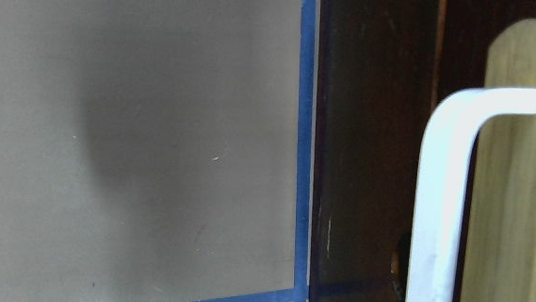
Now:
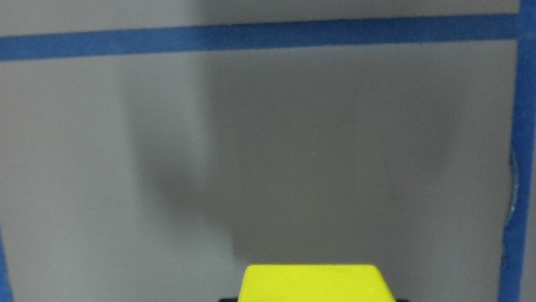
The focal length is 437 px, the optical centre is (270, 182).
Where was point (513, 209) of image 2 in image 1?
out of view
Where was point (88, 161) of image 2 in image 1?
out of view
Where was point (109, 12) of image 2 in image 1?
out of view
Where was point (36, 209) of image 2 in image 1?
out of view
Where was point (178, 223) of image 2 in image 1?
out of view
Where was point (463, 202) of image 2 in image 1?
out of view
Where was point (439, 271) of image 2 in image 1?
out of view
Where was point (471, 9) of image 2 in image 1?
out of view
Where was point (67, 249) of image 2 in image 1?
out of view
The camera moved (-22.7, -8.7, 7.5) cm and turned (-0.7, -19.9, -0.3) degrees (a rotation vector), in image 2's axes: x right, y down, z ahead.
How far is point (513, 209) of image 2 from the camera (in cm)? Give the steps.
Match in image 1: out of view, so can't triangulate
Estimated depth ≈ 18.8 cm
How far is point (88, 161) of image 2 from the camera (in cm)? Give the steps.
Match in image 1: out of view, so can't triangulate
Estimated depth ≈ 18.8 cm
